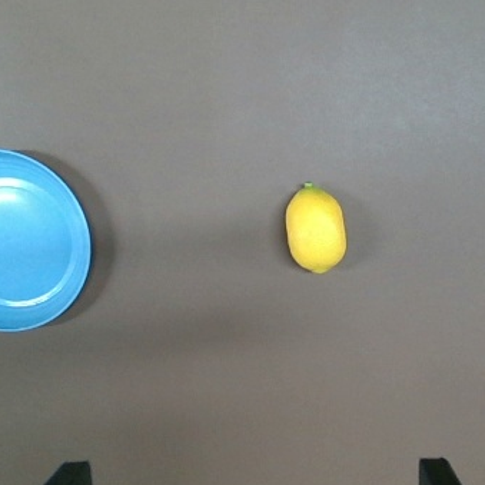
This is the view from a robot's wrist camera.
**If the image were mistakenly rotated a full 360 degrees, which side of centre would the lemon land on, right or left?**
Right.

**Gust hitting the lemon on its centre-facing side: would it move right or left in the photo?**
Right.

